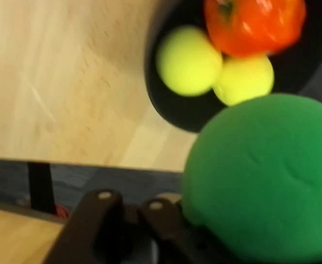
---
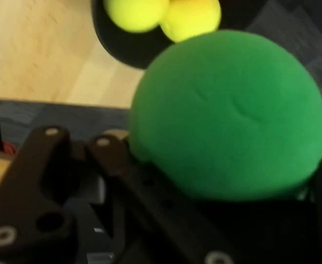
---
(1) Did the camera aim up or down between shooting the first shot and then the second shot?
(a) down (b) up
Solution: a
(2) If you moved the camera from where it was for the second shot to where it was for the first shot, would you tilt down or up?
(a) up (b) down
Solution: a
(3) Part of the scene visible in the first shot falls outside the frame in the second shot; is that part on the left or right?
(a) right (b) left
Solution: b
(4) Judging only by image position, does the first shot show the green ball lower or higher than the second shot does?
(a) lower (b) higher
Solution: a
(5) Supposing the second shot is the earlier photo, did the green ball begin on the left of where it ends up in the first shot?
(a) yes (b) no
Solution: a
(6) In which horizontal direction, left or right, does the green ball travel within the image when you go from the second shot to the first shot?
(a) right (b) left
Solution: a
